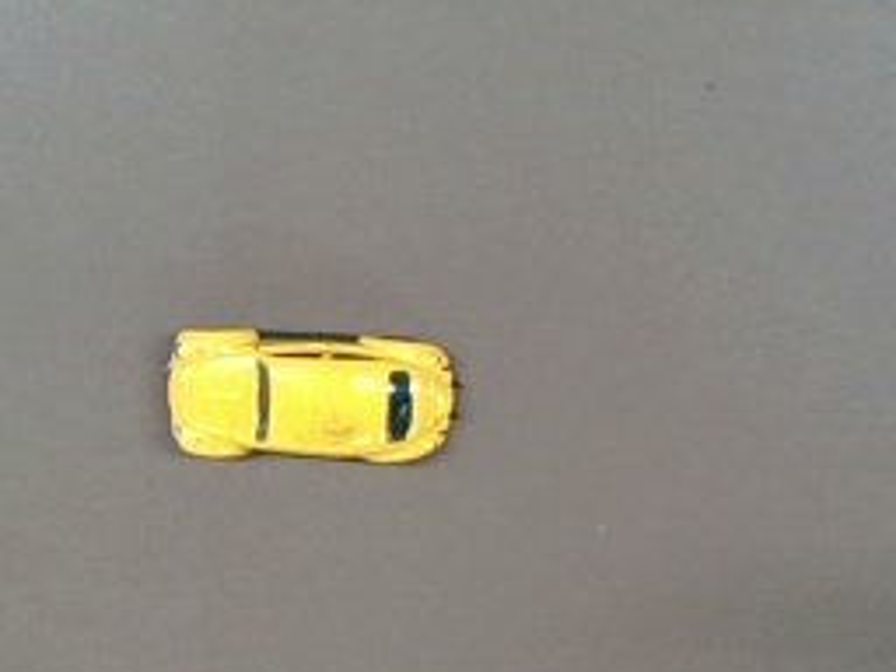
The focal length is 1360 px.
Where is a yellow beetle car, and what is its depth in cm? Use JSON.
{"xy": [246, 393], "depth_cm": 49.2}
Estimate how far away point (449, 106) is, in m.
0.50
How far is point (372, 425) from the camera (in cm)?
49.1
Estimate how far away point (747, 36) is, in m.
0.49
